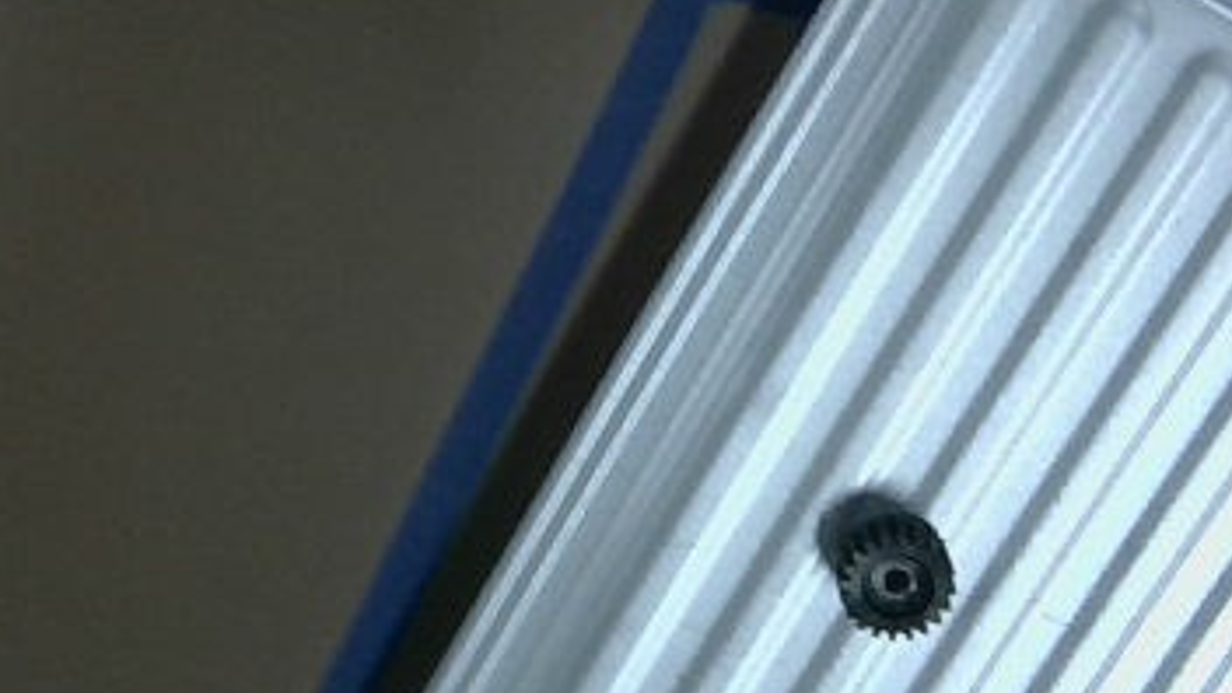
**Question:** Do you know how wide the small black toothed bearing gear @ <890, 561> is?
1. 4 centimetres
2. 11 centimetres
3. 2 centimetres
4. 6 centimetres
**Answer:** 3. 2 centimetres

